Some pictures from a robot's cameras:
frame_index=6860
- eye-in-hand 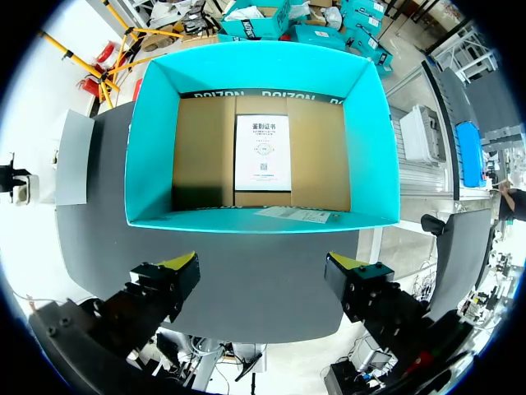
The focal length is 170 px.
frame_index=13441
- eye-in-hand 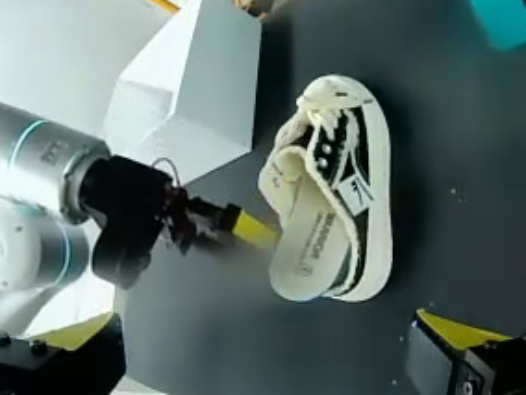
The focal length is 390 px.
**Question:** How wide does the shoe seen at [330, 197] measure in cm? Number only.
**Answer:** 12.4

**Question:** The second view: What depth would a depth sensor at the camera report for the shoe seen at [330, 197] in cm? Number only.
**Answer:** 32.2

